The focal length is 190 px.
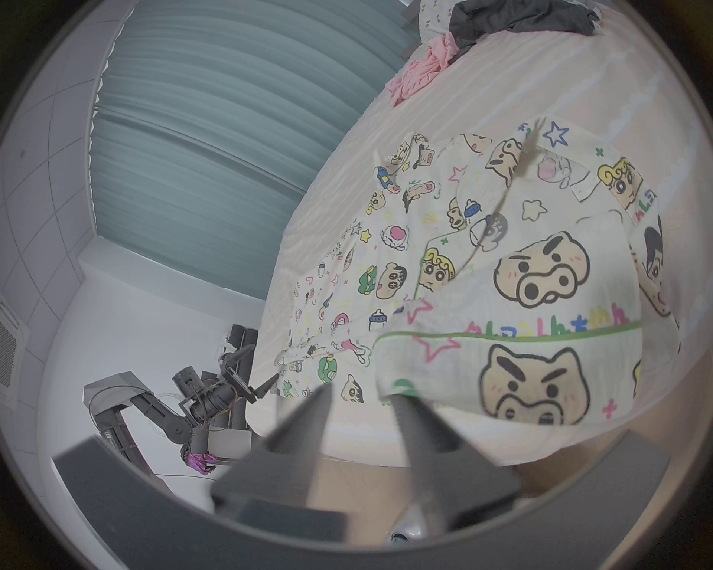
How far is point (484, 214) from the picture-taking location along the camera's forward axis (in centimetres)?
15.1

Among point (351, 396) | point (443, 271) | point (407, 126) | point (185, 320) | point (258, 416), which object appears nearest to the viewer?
point (443, 271)

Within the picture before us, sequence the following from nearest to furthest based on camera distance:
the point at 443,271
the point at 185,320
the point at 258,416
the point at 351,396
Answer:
the point at 443,271 → the point at 351,396 → the point at 258,416 → the point at 185,320

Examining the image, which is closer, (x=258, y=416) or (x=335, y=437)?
(x=335, y=437)

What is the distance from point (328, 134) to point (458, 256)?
1.527 metres

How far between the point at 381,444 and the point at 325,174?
1.135m

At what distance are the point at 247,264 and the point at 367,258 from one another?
2101 millimetres

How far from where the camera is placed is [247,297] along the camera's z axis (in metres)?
2.360

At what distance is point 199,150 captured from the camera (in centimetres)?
105.4

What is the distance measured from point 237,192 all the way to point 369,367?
180.5 cm

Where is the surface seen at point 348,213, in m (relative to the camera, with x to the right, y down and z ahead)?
(-0.018, -0.176, 0.455)

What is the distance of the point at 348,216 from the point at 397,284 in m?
0.282

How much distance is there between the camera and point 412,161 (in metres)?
0.285

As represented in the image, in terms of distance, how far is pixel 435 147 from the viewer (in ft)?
0.728

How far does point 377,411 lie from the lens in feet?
0.597

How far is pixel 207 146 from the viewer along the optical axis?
1.051 metres

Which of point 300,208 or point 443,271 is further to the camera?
point 300,208

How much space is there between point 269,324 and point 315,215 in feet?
1.673

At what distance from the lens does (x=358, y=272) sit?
31.6 cm

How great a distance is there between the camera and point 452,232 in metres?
0.184

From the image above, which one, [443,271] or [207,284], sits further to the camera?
[207,284]

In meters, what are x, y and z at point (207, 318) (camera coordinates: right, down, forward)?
(-1.761, 0.397, 1.911)

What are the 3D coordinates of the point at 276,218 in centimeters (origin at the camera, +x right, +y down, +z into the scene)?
(-74.4, -61.7, 164.9)
